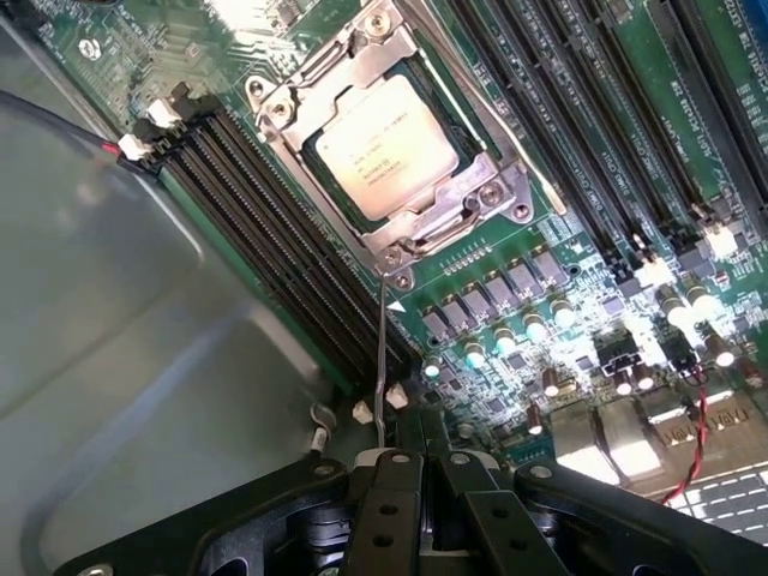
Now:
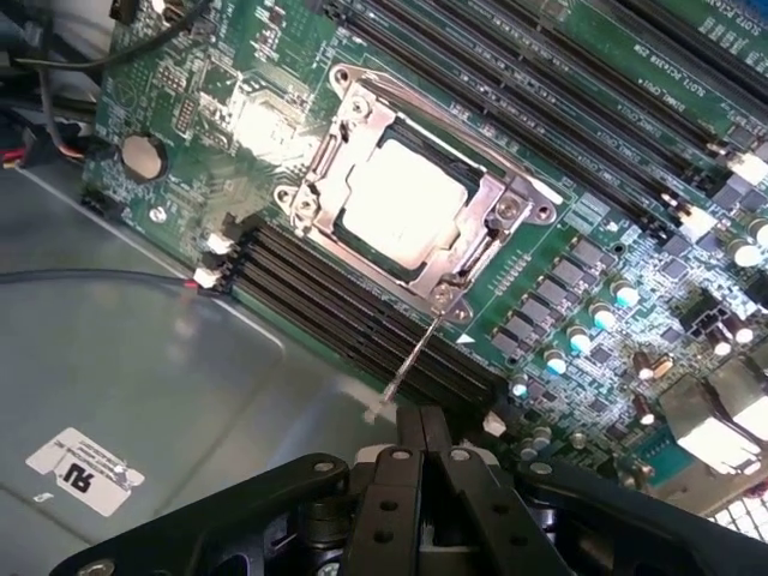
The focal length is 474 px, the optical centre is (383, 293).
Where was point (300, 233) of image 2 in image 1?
[262, 138]
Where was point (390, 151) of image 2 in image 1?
[395, 87]
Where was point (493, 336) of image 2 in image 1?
[426, 313]
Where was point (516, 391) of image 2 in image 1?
[428, 372]
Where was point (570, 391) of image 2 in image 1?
[476, 385]
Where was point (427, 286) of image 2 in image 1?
[380, 243]
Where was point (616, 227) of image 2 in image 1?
[580, 249]
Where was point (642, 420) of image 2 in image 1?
[531, 429]
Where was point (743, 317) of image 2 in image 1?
[648, 365]
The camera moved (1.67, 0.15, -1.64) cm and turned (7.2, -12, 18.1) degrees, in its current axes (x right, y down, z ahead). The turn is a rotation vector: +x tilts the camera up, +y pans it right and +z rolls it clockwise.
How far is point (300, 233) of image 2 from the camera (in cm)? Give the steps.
Same point in image 1: (262, 138)
Lens distortion: small
With the camera's turn undone = (262, 138) rotated by (-7.2, 12, -18.1) degrees = (334, 232)
Parallax in x = 334 - 300 = 34 px
Pixels from centre = 334 - 383 = -49 px
Depth = (focal length * move right - pixels from centre * move ahead) / parallax = (474 * 1.67 - (-49) * (-1.64)) / 34 = (791.58 - 80.36) / 34 = 711.22 / 34 = 20.9 cm
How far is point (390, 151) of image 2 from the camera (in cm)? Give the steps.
Same point in image 1: (395, 87)
Lens distortion: small
With the camera's turn undone = (395, 87) rotated by (-7.2, 12, -18.1) degrees = (438, 142)
Parallax in x = 438 - 390 = 48 px
Pixels from centre = 438 - 383 = 55 px
Depth = (focal length * move right - pixels from centre * move ahead) / parallax = (474 * 1.67 - 55 * (-1.64)) / 48 = (791.58 - (-90.2)) / 48 = 881.78 / 48 = 18.4 cm
